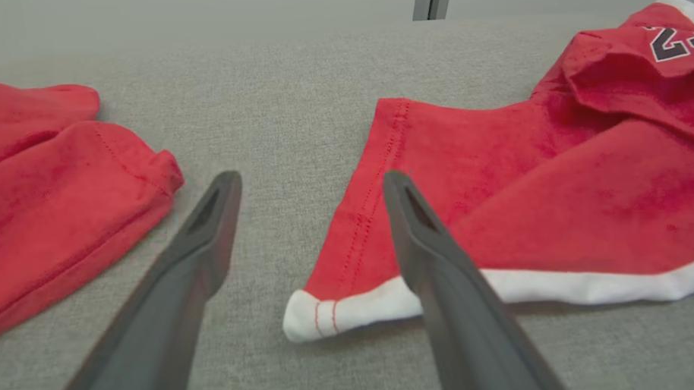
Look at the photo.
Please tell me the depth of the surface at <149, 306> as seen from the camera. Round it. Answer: approximately 6 cm
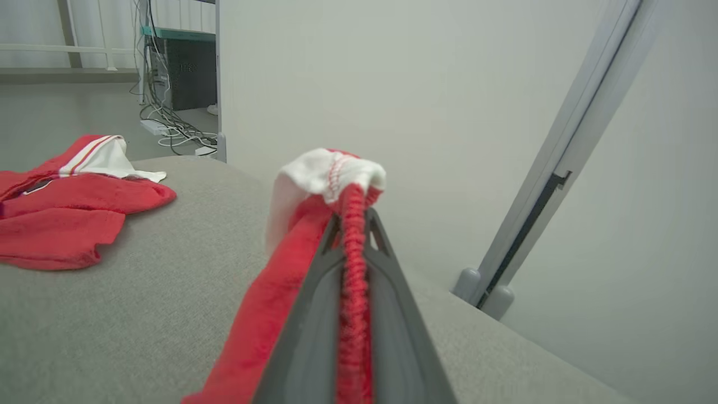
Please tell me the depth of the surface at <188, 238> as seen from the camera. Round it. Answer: approximately 32 cm
